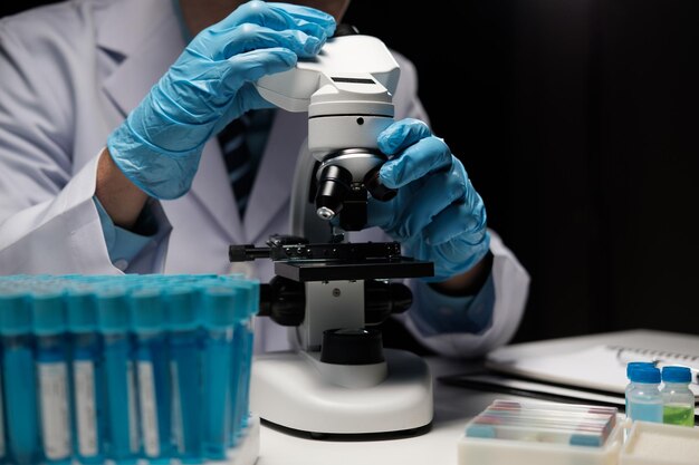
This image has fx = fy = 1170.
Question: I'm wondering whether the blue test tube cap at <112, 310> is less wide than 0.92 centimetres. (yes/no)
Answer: no

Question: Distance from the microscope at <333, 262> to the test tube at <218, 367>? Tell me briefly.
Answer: Around 18.1 centimetres.

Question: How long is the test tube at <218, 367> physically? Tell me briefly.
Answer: Looks like 11.6 centimetres.

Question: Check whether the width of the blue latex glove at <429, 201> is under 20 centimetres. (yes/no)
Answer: yes

